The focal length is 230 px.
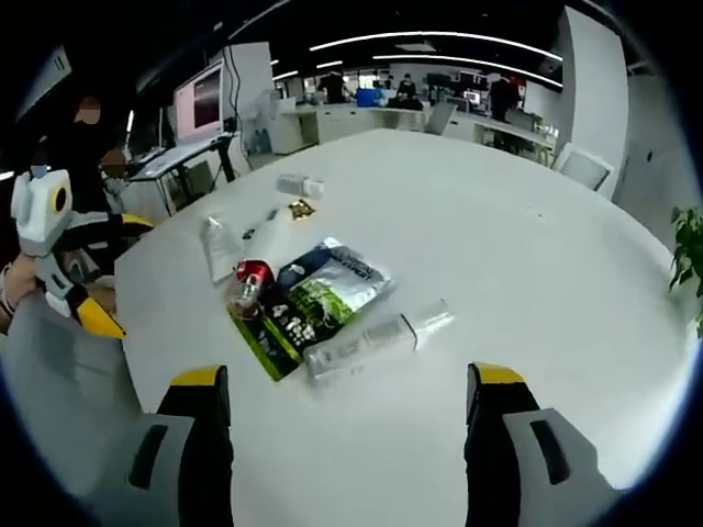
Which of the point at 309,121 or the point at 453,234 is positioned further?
the point at 309,121

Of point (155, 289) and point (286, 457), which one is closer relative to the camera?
point (286, 457)

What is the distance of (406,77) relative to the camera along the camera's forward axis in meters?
3.720

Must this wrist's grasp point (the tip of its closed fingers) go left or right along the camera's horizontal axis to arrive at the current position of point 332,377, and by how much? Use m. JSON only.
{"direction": "left", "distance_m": 0.021}

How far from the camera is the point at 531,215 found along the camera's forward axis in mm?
329

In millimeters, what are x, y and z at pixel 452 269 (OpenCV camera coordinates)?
(120, 6, 247)

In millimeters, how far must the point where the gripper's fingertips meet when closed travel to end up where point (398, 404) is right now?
59

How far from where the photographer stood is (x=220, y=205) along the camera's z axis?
44.4cm

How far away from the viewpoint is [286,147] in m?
3.212

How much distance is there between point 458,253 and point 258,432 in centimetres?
28.3

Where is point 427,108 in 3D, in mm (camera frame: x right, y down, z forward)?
(859, -1657, 1951)

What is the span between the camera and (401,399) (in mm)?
150

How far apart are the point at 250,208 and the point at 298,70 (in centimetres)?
548.2

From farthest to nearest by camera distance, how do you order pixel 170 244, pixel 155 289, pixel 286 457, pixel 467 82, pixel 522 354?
pixel 467 82
pixel 170 244
pixel 155 289
pixel 522 354
pixel 286 457

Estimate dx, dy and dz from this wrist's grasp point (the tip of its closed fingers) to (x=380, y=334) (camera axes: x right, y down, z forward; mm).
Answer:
(14, -4, 38)

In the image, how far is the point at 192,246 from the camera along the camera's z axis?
1.095ft

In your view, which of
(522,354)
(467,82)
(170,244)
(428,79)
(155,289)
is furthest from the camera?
(428,79)

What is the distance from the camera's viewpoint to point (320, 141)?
2726mm

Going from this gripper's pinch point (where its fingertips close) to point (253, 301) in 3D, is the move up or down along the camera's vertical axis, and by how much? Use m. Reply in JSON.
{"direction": "up", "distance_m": 0.020}

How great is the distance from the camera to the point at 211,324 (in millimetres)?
214

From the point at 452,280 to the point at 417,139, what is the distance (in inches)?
29.08

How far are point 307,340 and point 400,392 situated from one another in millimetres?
91

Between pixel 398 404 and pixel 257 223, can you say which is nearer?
pixel 398 404

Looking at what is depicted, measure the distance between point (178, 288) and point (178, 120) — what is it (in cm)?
74.9

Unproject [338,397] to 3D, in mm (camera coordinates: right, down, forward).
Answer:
(-6, 101, 156)

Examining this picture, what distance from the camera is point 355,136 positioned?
0.843 m

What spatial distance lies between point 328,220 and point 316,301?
15.9cm
